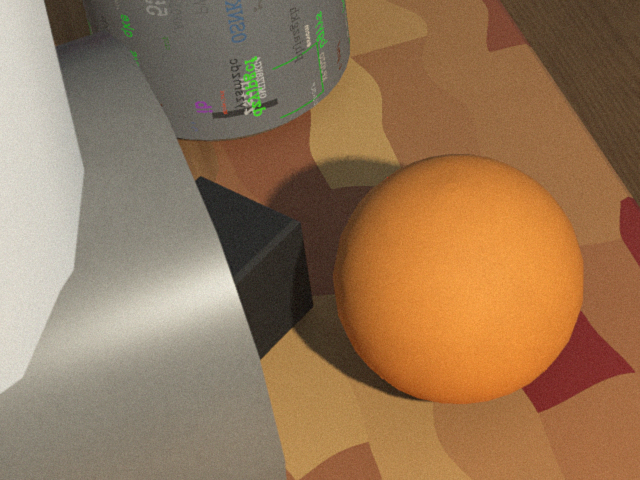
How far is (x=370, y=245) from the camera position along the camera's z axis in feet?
1.542

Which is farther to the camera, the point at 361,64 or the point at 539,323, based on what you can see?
the point at 361,64

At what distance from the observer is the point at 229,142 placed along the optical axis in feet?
1.943

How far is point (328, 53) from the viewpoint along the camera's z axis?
58.6cm

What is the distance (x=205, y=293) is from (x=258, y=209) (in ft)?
0.747

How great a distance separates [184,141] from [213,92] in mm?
30

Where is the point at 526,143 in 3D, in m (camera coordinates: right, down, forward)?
(0.065, -0.030, 0.577)

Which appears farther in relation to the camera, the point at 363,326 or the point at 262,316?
the point at 262,316

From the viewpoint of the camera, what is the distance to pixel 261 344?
51.8 cm

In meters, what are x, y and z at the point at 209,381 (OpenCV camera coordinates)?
(-0.017, 0.022, 0.288)

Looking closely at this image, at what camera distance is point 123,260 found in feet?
0.932

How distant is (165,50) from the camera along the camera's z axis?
22.10 inches

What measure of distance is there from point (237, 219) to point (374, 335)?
0.204ft

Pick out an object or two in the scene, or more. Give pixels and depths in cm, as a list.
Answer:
- ball [458, 279]: 45.8 cm

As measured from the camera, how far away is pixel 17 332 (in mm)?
275

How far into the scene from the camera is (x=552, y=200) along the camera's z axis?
0.481m

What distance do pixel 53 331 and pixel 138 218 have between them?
22 mm

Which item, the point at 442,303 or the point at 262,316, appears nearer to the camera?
the point at 442,303
